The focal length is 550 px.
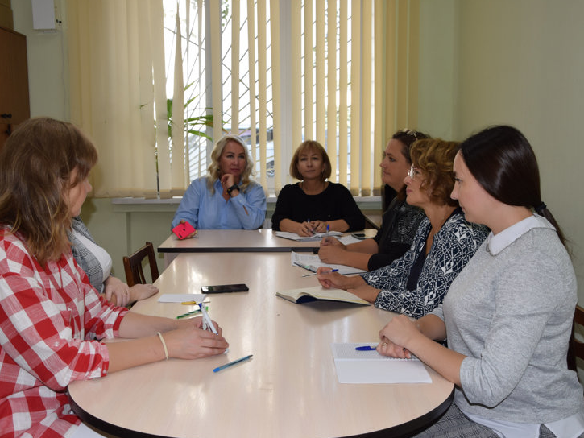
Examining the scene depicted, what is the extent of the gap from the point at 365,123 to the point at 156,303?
3033mm

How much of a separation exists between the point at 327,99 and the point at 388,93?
1.67 feet

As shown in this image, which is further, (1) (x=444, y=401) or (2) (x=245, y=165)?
(2) (x=245, y=165)

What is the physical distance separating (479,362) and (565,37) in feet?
6.29

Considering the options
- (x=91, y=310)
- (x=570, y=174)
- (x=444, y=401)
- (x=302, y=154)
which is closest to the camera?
(x=444, y=401)

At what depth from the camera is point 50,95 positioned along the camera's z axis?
15.2 feet

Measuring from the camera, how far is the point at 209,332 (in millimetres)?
1500

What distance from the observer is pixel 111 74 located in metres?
4.51

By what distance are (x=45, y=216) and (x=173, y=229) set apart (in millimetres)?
2115

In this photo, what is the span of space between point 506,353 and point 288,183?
3408 mm

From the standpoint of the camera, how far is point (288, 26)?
15.1 feet

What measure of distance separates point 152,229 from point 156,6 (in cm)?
187

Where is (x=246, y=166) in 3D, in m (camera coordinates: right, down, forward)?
(-0.34, -0.40, 4.14)

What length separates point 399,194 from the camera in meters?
2.78

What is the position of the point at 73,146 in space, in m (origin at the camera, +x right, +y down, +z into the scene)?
(-0.55, -0.18, 1.38)

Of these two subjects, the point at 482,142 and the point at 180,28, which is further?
the point at 180,28

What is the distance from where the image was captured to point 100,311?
172 centimetres

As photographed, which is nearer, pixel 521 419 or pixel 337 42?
pixel 521 419

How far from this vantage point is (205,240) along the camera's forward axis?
3.37 metres

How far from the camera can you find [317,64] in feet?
14.9

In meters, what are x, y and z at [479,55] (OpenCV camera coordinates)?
(1.34, -1.16, 3.96)

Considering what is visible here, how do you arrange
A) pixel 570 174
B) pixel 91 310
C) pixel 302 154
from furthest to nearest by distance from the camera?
pixel 302 154
pixel 570 174
pixel 91 310

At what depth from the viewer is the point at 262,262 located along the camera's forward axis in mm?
2763
